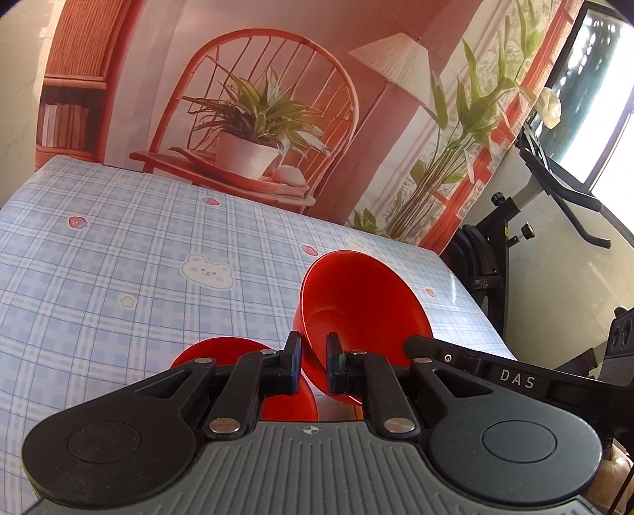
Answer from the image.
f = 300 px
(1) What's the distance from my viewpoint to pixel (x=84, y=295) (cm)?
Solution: Its depth is about 23.5cm.
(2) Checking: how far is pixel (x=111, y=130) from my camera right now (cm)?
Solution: About 47.7cm.
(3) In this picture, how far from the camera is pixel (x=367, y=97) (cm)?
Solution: 58.6cm from the camera.
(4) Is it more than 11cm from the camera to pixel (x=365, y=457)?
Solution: Nope.
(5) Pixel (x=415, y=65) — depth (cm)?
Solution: Roughly 54.0cm from the viewpoint.
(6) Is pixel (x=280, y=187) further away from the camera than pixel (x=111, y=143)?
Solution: Yep.
